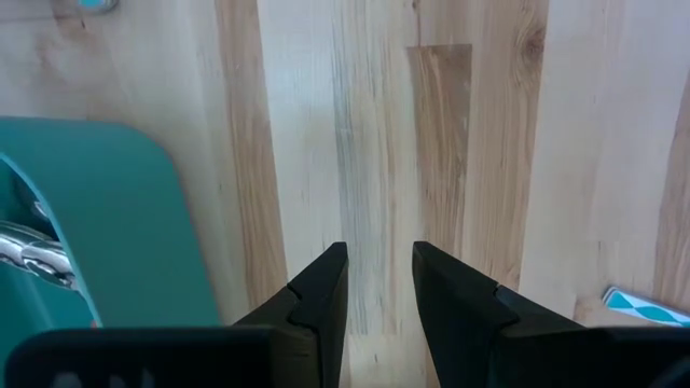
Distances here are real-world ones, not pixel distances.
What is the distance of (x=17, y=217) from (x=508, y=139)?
0.351m

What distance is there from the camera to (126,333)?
0.116 feet

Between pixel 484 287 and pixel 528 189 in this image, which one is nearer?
pixel 484 287

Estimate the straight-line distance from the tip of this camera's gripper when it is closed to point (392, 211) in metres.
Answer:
0.140

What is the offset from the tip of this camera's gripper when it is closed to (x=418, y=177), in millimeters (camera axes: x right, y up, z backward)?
(38, 33, -130)

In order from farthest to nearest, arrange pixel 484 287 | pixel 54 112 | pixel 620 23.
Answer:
pixel 54 112
pixel 620 23
pixel 484 287

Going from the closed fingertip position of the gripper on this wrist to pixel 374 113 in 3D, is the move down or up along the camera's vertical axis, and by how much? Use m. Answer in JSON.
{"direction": "up", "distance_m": 0.074}

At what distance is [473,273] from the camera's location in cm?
8.3

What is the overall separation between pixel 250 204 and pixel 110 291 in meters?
0.112

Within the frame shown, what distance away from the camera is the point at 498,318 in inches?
2.41

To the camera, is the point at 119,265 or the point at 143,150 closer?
the point at 119,265

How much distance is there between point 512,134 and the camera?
0.748ft

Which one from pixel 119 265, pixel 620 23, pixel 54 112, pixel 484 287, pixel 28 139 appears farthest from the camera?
pixel 54 112

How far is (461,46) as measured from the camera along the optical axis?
214mm

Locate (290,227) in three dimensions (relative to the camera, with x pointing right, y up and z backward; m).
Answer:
(-0.042, -0.022, -0.255)

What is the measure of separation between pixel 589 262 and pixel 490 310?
0.241 metres

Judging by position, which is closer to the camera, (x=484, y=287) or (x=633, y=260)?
(x=484, y=287)

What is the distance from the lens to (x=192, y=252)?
0.788ft

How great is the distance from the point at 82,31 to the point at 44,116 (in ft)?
0.219

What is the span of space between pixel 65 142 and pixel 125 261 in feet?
0.197

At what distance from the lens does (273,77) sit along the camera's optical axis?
225 millimetres

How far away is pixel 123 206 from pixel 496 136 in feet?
0.725

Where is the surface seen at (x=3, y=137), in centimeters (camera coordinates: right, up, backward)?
(-12.9, 2.3, -13.0)

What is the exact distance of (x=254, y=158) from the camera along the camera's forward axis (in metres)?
0.242

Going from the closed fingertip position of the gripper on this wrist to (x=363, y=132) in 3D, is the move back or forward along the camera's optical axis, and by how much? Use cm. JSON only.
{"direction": "forward", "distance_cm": 12.3}

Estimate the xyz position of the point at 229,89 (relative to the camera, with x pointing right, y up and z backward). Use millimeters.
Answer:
(-79, 71, -229)

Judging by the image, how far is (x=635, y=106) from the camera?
0.718 feet
